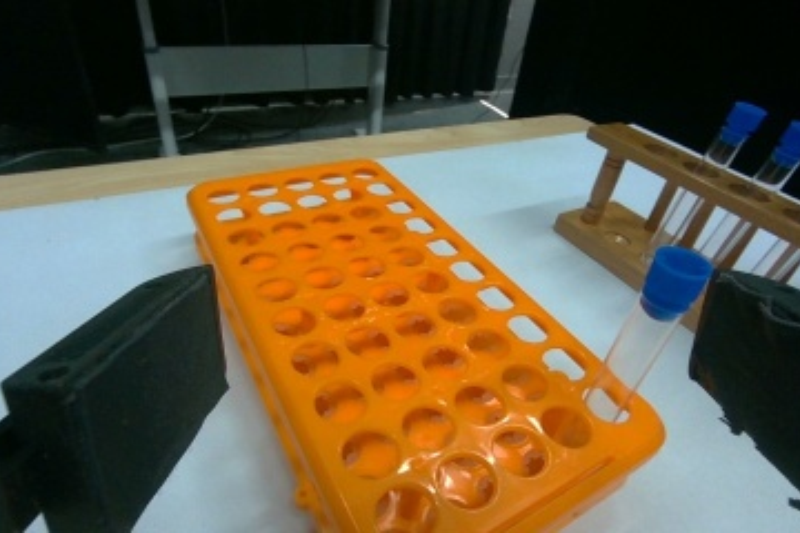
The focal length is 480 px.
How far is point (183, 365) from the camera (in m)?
0.075
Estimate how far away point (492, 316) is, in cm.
21.7
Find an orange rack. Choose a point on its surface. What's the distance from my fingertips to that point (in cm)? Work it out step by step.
Where the fingertips would meet: pixel (452, 299), depth ≈ 11.4 cm
Orange rack: pixel (385, 334), depth ≈ 20.1 cm
Ahead = object depth - fingertip depth = 20.1 - 11.4 = 8.7 cm
Right of the fingertips ≈ -2.0 cm
Down from the fingertips ≈ 2.0 cm
Total distance = √(ahead² + right² + down²) = √(8.7² + (-2.0)² + 2.0²) = 9.1 cm
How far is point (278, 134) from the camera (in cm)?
198.8
